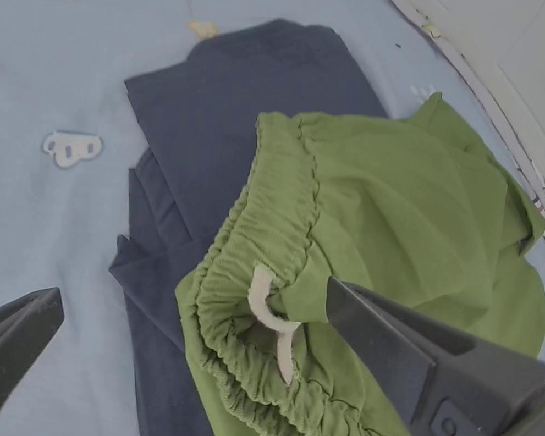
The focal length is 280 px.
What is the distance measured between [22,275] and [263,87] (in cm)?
24.9

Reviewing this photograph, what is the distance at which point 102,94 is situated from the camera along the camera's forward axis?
0.679 feet

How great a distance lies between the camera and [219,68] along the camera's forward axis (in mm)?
239

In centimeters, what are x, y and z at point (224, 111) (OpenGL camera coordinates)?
(-3.8, 8.8, -22.6)

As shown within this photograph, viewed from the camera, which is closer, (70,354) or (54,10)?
(70,354)

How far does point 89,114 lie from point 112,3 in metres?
0.20

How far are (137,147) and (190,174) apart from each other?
0.05 metres

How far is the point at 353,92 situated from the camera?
0.28 m

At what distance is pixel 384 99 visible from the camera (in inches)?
11.86

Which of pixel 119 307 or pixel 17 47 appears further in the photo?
pixel 17 47

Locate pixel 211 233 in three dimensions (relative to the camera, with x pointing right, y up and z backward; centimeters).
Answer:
(-4.0, -1.1, -19.2)

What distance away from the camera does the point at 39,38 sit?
206 mm

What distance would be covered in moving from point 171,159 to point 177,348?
5.11 inches

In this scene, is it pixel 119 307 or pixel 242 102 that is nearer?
pixel 119 307

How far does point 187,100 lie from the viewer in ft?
0.72

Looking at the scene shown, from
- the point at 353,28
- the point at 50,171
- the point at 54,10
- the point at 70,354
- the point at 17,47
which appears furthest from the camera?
the point at 353,28

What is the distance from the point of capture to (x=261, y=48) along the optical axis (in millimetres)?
258

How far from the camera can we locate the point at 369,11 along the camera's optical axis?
1.262ft

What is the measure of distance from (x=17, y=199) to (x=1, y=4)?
35.2cm

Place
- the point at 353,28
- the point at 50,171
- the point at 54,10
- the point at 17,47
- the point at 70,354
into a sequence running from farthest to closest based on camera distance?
the point at 353,28
the point at 54,10
the point at 17,47
the point at 50,171
the point at 70,354

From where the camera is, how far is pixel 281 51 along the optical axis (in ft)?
0.87

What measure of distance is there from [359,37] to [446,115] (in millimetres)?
158

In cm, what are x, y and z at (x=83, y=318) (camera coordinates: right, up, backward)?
(-11.3, -7.0, -15.3)
